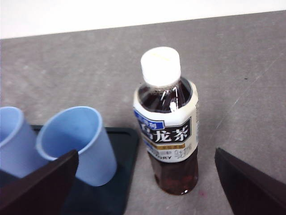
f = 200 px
Do you know how wide the oolong bottle at (169, 122) is? Give it in cm.
My estimate is 5.5 cm.
which is deeper the oolong bottle at (169, 122) or the tray at (119, 179)
The tray is more distant.
What's the spatial distance between the oolong bottle at (169, 122) and the tray at (119, 179)? Give it in cm.
Just about 18.0 cm.
